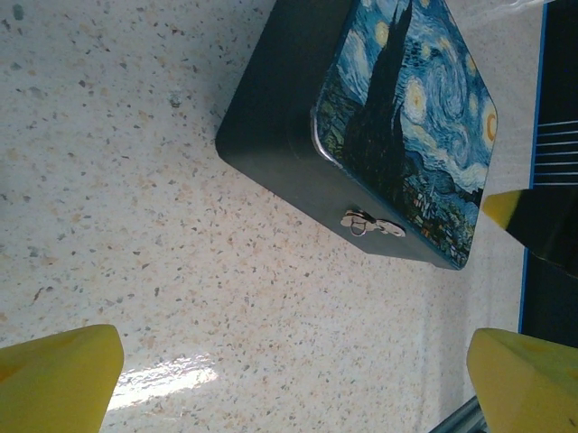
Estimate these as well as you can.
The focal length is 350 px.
The distance from the camera to the point at column 253, row 16 is 19.9 centimetres.
The point at column 316, row 326 lies at roughly 25.0 centimetres from the camera.
Of the point at column 460, row 260 and the point at column 450, row 343, the one sitting further away is the point at column 450, row 343.
The nearer to the camera, of the point at column 181, row 365 and the point at column 132, row 30, is the point at column 132, row 30.
The range from the camera to the point at column 349, row 389 is 28.1 centimetres.
The point at column 450, row 343 and the point at column 349, row 389 sit about 19.1 centimetres from each other.
